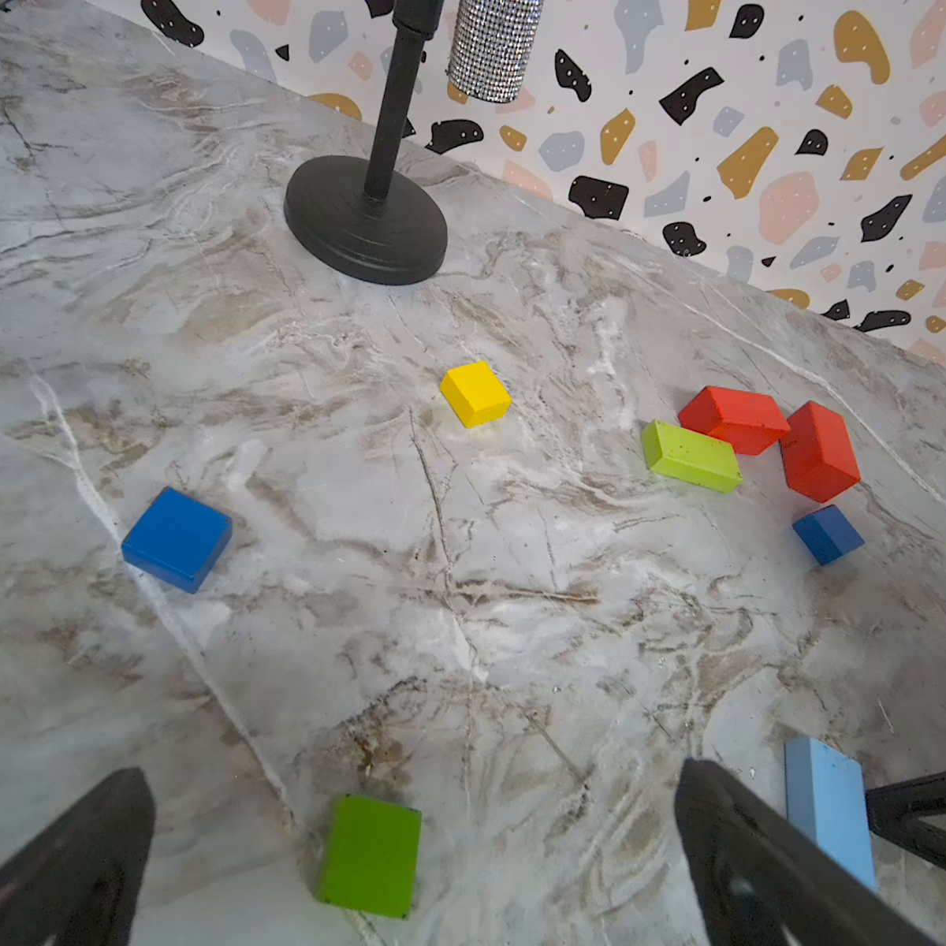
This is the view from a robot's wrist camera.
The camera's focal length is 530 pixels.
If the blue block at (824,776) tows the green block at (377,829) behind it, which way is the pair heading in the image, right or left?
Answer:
Right
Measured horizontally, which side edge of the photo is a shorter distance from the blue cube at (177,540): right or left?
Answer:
Left
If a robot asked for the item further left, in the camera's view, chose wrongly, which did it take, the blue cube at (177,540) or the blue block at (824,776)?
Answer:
The blue block
